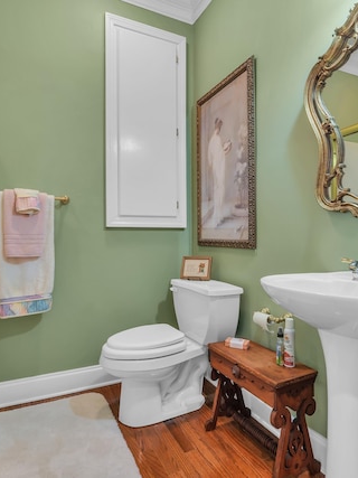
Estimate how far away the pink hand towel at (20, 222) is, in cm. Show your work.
Edges: (24, 189), (24, 259)
True span ≈ 40.6 cm
Span in the image = 259 - 189 = 70 px
Focal length ≈ 300 px
Distance from the camera = focal length * true span / span in the image = 300 * 40.6 / 70 = 174.0 cm
